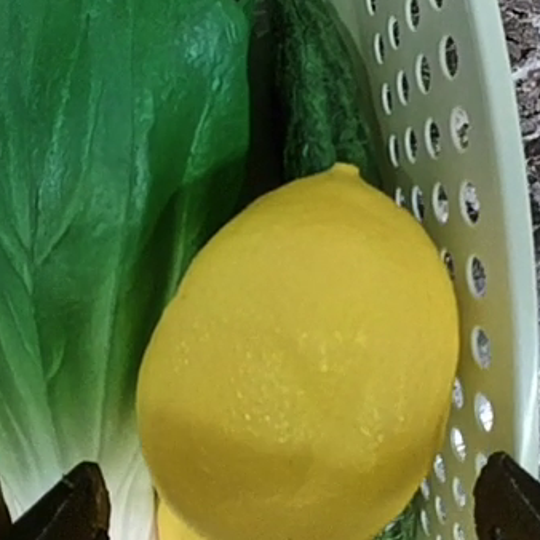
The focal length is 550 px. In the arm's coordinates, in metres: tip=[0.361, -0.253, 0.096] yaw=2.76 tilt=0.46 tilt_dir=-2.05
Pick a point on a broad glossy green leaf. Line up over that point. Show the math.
Broad glossy green leaf: at (56, 135)
Where the gripper would land: (295, 490)
Offset right in the picture ≈ -0.044 m
Offset up in the picture ≈ 0.067 m
Picture right, in the arm's axes = (cos(yaw), sin(yaw)) = (cos(2.76), sin(2.76)) = (-0.928, 0.372)
Picture up, in the arm's axes = (-sin(yaw), cos(yaw)) = (-0.372, -0.928)
Move = offset right × picture right + offset up × picture up = -0.044 × (-0.928, 0.372) + 0.067 × (-0.372, -0.928) = (0.016, -0.079) m
Goal = tip + move = (0.361, -0.253) + (0.016, -0.079) = (0.377, -0.332) m
Length of the move = √(0.016² + (-0.079)²) = 0.081 m
Lined up before moving (within 0.02 m)? 0.081 ≥ 0.02, so no
